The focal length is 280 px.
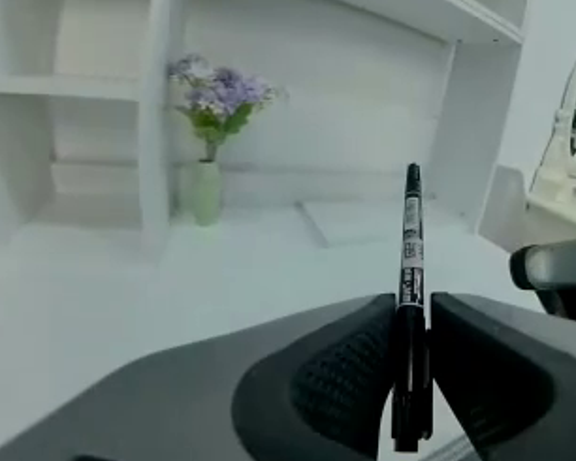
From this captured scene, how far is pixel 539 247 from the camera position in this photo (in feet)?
0.388

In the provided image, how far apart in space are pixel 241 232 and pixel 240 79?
301 millimetres

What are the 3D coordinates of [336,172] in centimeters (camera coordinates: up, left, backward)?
(15.5, -12.4, -76.2)

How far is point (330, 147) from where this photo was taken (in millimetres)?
727

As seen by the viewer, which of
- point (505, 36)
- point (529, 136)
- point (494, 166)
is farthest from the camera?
point (529, 136)

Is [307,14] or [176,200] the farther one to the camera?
[176,200]

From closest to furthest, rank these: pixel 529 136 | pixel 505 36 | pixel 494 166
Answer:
pixel 505 36
pixel 494 166
pixel 529 136

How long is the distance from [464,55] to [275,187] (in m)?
0.660

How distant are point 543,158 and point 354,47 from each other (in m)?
1.154

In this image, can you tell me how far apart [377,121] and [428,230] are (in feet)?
1.091

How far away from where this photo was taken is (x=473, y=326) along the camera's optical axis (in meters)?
0.076

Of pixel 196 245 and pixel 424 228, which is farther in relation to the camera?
pixel 424 228

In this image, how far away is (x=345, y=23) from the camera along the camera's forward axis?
0.575m

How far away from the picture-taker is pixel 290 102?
0.656 m

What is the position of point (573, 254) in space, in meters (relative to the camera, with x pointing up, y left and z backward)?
(-0.024, -0.146, -0.103)

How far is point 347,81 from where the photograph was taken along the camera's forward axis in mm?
650

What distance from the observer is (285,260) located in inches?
21.73

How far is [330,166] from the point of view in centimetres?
75.2

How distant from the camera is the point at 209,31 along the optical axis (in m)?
0.551

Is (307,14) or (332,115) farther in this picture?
(332,115)

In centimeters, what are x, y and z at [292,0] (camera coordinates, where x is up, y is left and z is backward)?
(50.6, 3.2, -53.7)

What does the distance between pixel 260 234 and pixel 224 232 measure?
0.072 m

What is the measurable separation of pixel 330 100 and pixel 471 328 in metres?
0.692
